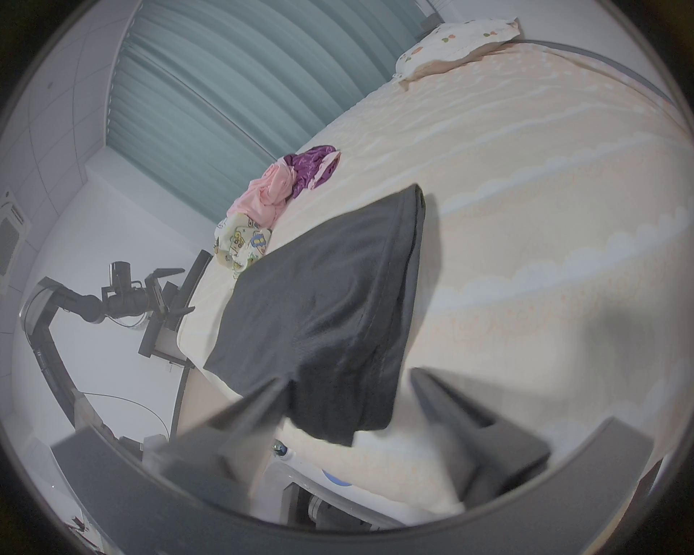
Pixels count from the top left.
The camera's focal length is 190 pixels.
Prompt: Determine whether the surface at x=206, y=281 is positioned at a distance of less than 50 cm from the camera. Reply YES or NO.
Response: NO

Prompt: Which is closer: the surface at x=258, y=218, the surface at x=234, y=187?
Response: the surface at x=258, y=218

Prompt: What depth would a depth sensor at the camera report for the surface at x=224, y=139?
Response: 136 cm

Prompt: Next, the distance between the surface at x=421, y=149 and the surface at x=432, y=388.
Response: 24 cm

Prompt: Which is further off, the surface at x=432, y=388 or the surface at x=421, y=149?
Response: the surface at x=421, y=149

